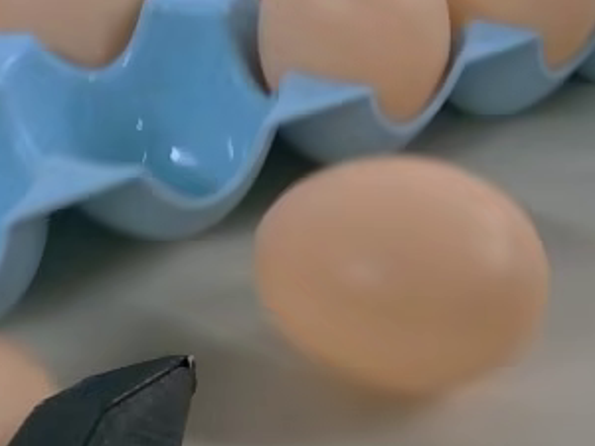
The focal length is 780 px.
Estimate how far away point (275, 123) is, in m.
0.161
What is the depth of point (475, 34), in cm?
18.7
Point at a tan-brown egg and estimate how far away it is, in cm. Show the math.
Location: (402, 271)
Opposite edges: (257, 276), (548, 276)
Size in the image = 548 - 257 = 291 px
Physical size: about 5.2 cm
Distance from the camera = focal length * physical size / size in the image = 780 * 5.2 / 291 = 13.9 cm
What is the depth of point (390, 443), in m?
0.145
